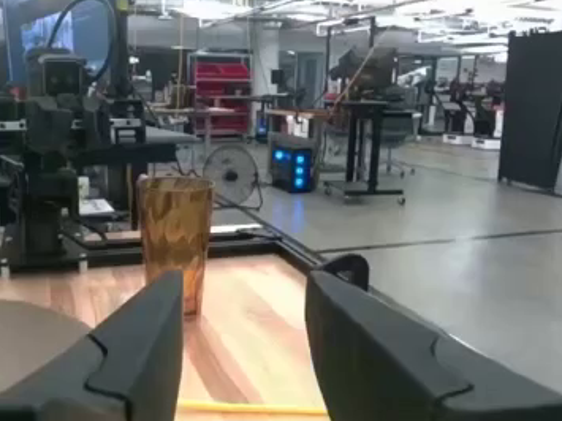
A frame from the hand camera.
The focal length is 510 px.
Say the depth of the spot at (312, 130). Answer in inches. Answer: Around 239.1 in.
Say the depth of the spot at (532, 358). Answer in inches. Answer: Around 115.6 in.
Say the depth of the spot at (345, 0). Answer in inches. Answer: Around 262.0 in.
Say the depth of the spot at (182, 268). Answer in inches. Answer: Around 23.1 in.
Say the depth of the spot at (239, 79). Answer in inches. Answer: Around 240.7 in.
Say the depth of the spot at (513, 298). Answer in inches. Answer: Around 148.8 in.
